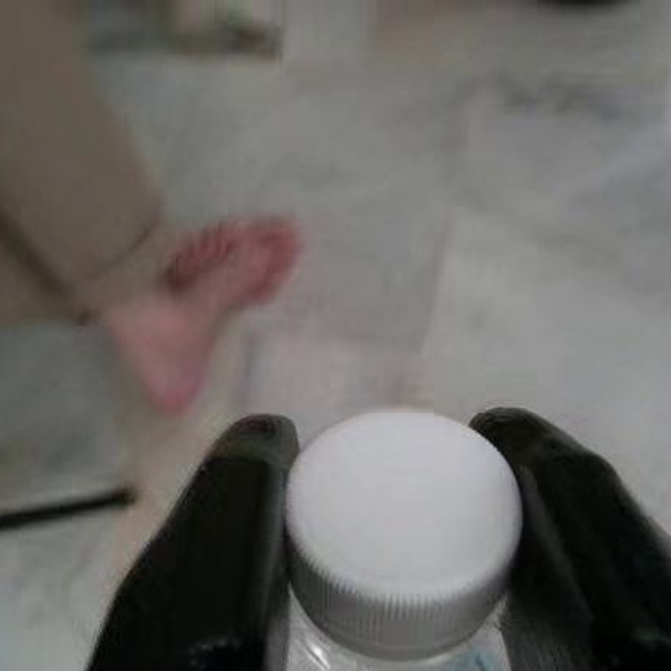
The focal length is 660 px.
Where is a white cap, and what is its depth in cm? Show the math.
Pixel: (404, 504)
Endpoints: (404, 410), (404, 658)
Span in pixels = 658 − 410 = 248 px
Real span ≈ 3.1 cm
Distance from the camera = focal length × real span / span in pixels = 660 × 3.1 / 248 = 8.2 cm
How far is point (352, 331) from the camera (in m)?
0.706
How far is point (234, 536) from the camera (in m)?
0.066
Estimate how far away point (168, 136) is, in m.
0.838
